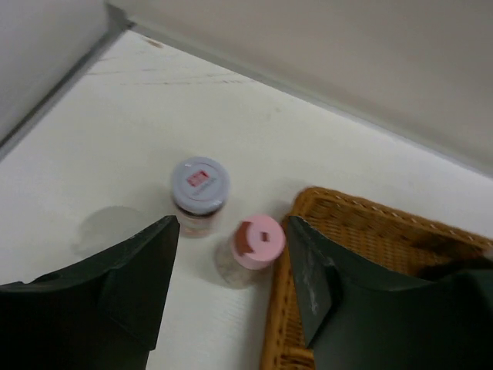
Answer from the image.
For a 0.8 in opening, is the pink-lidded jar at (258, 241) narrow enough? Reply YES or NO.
NO
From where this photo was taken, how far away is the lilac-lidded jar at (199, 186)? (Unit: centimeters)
Close to 30.9 cm.
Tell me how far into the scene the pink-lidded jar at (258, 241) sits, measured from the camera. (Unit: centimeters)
28.2 cm.
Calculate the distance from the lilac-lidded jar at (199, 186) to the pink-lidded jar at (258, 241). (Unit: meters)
Best guess: 0.083 m.
